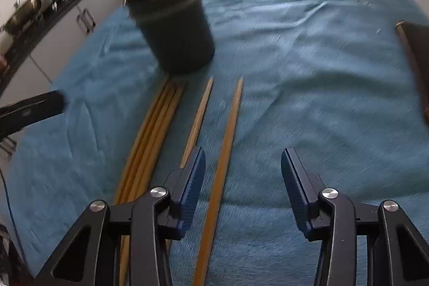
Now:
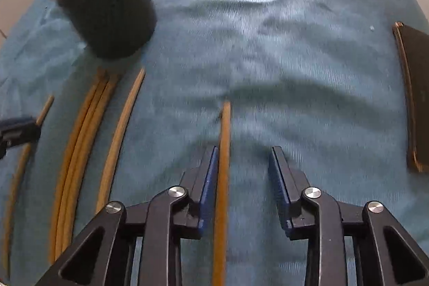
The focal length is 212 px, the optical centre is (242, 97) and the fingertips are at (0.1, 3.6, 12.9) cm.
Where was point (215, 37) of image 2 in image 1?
[263, 52]
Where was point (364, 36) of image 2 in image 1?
[374, 36]
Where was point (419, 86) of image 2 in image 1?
[424, 63]
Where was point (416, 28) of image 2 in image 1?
[417, 23]
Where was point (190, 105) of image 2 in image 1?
[253, 97]
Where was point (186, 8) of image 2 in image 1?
[236, 36]
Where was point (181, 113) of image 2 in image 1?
[247, 103]
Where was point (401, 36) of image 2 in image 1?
[404, 30]
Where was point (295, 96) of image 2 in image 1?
[327, 83]
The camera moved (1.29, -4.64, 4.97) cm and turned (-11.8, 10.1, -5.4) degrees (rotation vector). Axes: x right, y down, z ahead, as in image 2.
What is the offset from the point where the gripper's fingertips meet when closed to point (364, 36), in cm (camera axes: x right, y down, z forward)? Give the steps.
Match in image 1: (374, 36)
Lens distortion: large, but it mostly cancels out here
With the camera's turn undone = (374, 36) rotated by (11.8, -10.1, 5.4) degrees = (341, 5)
Shift in y = 5 - 36 = -31 px
Pixels from centre = 5 - 97 = -92 px
Depth = (focal length · move down - pixels from centre · move ahead) / shift = (212 · (-4.64) - (-92) · 4.97) / (-31) = (-983.68 - (-457.24)) / (-31) = -526.44 / (-31) = 17.0 cm
Right of the camera ≈ 11.6 cm
Down from the camera ≈ -5.8 cm
Offset = (right, down, depth) - fingertips = (11.6, -5.8, 17.0) - (0.1, 3.6, 12.9) = (11.5, -9.4, 4.1) cm
Between the fingers? no
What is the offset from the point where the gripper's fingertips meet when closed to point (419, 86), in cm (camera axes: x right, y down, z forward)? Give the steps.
Match in image 1: (424, 63)
Lens distortion: large, but it mostly cancels out here
With the camera's turn undone = (424, 63) rotated by (11.8, -10.1, 5.4) degrees = (377, 38)
Shift in y = 38 - 86 = -48 px
Pixels from centre = 38 - 97 = -59 px
Depth = (focal length · move down - pixels from centre · move ahead) / shift = (212 · (-4.64) - (-59) · 4.97) / (-48) = (-983.68 - (-293.23)) / (-48) = -690.45 / (-48) = 14.4 cm
Right of the camera ≈ 16.4 cm
Down from the camera ≈ -1.0 cm
Offset = (right, down, depth) - fingertips = (16.4, -1.0, 14.4) - (0.1, 3.6, 12.9) = (16.3, -4.6, 1.5) cm
Between the fingers? no
